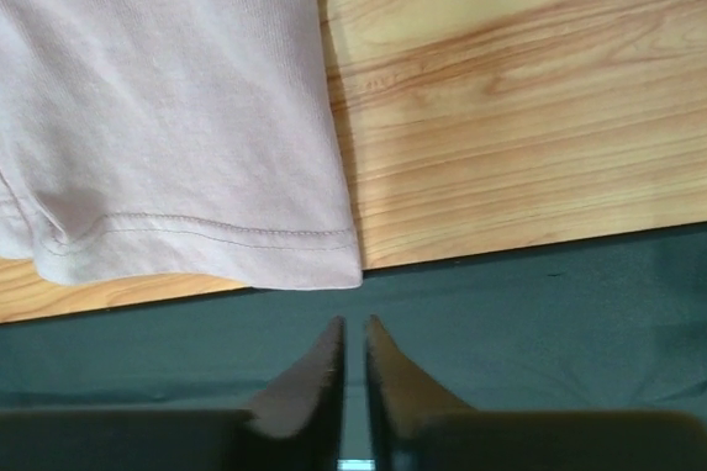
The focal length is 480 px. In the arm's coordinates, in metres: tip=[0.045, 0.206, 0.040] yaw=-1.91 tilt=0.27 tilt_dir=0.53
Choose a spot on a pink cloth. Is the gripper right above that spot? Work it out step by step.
Pink cloth: at (152, 130)
Where the gripper would land: (374, 272)
Gap right in the image ~ -0.073 m
Gap up in the image ~ 0.048 m
Image right, in the arm's axes = (cos(yaw), sin(yaw)) = (cos(-1.91), sin(-1.91)) = (-0.333, -0.943)
Image up, in the arm's axes = (-sin(yaw), cos(yaw)) = (0.943, -0.333)
Move = gap right * image right + gap up * image up = -0.073 * (-0.333, -0.943) + 0.048 * (0.943, -0.333) = (0.070, 0.053) m
Goal = tip + move = (0.045, 0.206) + (0.070, 0.053) = (0.115, 0.259) m
Length of the move = sqrt(0.070**2 + 0.053**2) = 0.088 m
Lined up (within 0.02 m)? 0.088 >= 0.02, so no
